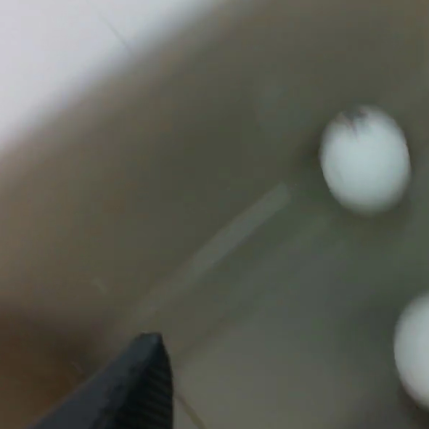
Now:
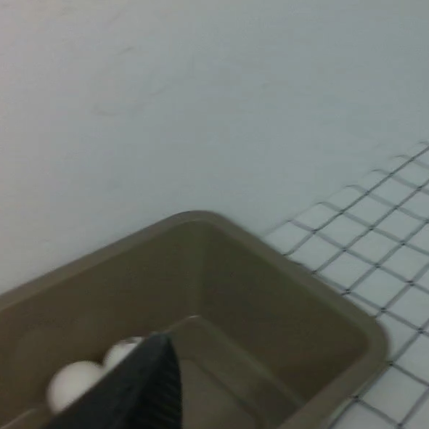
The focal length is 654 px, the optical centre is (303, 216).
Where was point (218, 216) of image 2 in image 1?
out of view
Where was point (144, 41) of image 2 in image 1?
out of view
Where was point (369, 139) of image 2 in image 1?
out of view
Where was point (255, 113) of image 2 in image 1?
out of view
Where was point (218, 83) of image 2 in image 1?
out of view
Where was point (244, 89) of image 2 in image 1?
out of view
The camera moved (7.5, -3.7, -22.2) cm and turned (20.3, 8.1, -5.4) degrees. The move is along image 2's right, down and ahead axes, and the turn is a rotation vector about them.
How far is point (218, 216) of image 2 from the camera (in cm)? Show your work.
Match in image 1: out of view, so can't triangulate
Depth by eye ≈ 53.2 cm
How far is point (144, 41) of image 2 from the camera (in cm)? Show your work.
Match in image 1: out of view, so can't triangulate
Depth by eye ≈ 42.3 cm
